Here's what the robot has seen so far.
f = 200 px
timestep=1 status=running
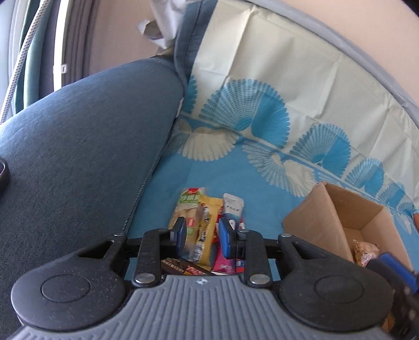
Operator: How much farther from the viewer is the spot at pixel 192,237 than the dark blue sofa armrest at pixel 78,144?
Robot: ~0.111 m
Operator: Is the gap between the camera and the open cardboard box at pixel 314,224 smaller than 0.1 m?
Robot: Nope
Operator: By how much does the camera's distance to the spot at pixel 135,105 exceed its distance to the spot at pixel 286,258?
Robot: ~0.178 m
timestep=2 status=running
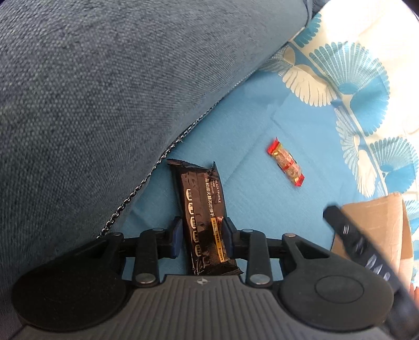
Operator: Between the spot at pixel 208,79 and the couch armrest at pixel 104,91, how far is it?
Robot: ~0.056 m
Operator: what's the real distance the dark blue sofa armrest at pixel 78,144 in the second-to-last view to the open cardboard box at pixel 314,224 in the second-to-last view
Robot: ~0.349 m
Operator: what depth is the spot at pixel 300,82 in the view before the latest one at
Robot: ~0.465 m
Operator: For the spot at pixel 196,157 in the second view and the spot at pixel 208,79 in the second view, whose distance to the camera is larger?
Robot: The spot at pixel 196,157 in the second view
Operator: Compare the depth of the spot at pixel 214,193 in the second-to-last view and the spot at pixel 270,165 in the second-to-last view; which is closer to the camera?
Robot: The spot at pixel 214,193 in the second-to-last view
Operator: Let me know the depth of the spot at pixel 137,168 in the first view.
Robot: ~0.235 m
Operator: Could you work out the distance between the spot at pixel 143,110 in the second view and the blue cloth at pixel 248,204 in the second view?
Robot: ~0.181 m
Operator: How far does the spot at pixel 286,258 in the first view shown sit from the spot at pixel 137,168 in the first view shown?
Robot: ~0.205 m
